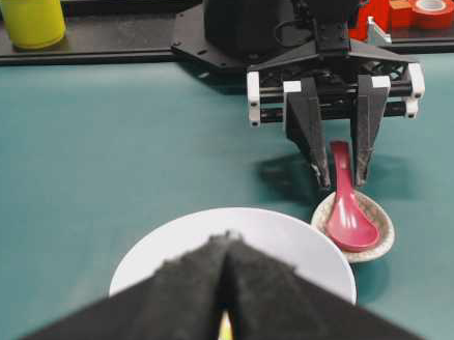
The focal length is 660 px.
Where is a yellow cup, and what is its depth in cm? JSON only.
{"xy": [30, 13], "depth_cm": 77.7}
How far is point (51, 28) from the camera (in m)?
0.80
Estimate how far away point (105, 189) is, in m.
0.59
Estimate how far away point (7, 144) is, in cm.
64.7
